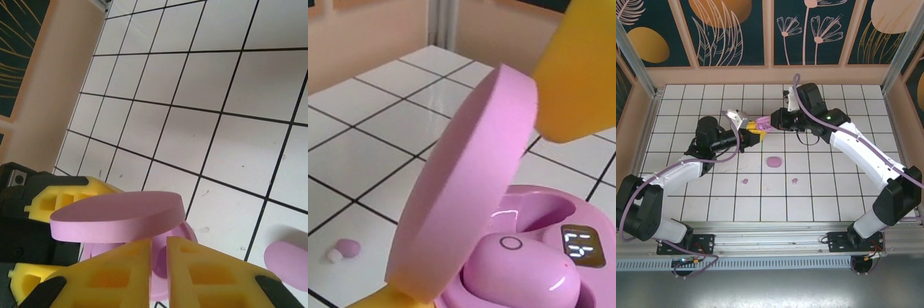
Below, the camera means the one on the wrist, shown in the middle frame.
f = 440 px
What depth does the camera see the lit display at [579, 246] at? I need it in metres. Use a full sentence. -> The lit display at [579, 246] has a depth from the camera of 0.089 m.
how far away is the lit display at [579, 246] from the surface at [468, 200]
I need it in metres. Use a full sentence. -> The real-world distance between the surface at [468, 200] and the lit display at [579, 246] is approximately 0.039 m.
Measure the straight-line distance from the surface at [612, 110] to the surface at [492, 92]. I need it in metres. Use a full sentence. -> The Euclidean distance from the surface at [612, 110] to the surface at [492, 92] measures 0.034 m.
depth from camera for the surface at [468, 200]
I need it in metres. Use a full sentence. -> The estimated depth of the surface at [468, 200] from the camera is 0.061 m.
